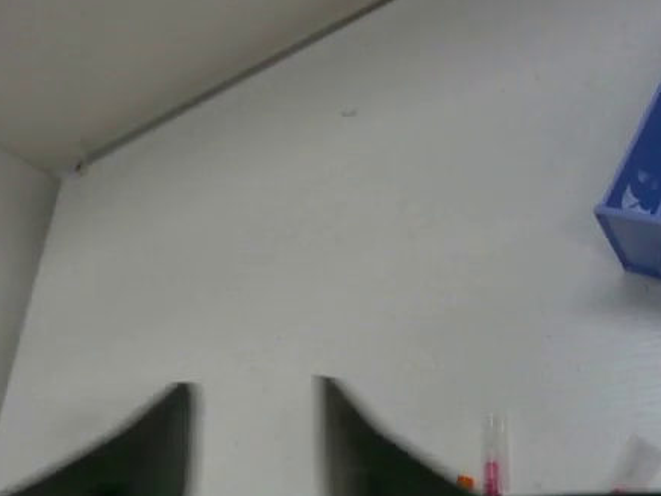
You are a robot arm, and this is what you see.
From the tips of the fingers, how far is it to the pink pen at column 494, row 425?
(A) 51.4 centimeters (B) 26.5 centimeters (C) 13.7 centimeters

(B) 26.5 centimeters

